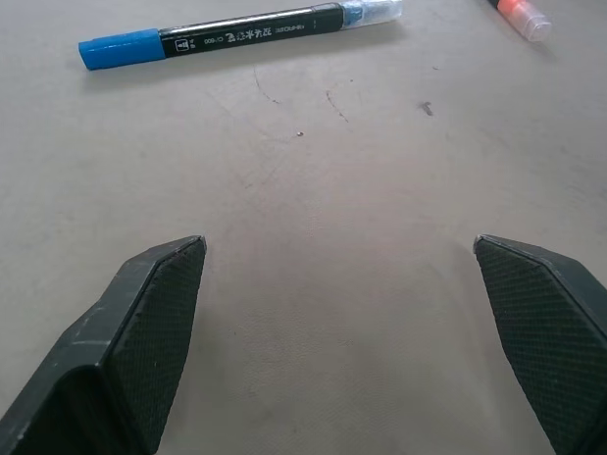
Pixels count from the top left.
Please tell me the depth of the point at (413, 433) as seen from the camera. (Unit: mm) 87 millimeters, roughly.
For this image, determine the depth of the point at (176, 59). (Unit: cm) I'd say 16.1 centimeters.
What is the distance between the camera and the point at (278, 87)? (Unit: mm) I'd estimate 153 millimeters.
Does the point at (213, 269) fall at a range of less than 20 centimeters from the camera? Yep.
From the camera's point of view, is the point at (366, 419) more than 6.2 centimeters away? Yep.
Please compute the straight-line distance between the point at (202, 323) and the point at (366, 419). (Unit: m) It comes to 0.047 meters.
